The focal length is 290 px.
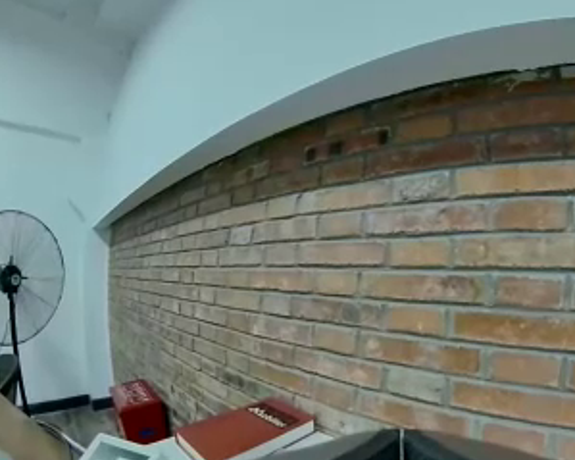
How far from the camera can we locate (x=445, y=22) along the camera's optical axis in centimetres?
32.5

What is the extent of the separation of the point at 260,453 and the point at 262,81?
0.715m

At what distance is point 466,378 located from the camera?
343 mm

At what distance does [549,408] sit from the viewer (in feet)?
0.779

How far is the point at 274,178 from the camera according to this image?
2.550 feet

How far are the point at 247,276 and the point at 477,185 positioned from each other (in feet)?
2.000

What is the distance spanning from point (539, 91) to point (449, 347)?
443 mm

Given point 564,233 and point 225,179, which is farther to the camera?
point 225,179

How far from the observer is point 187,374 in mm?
1050

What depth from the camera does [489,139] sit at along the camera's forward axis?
0.379 meters

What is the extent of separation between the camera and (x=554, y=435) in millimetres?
220

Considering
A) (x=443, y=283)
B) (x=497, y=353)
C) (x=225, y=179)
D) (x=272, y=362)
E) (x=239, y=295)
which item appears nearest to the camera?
(x=497, y=353)

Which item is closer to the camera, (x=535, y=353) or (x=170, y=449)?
(x=535, y=353)

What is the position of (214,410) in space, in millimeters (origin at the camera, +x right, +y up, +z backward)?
(-275, -566, -890)

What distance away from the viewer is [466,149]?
16.03 inches

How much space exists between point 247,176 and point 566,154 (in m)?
0.770

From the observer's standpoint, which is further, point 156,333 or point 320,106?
point 156,333

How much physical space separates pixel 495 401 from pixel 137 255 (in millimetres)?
1760

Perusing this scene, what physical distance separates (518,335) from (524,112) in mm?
353

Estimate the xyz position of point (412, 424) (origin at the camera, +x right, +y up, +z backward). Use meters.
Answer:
(0.190, -0.334, -0.396)

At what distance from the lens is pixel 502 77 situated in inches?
14.68

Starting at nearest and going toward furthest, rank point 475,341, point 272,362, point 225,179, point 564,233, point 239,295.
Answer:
point 564,233 < point 475,341 < point 272,362 < point 239,295 < point 225,179

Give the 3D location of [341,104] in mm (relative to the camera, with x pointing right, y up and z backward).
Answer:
(91, 244, -554)
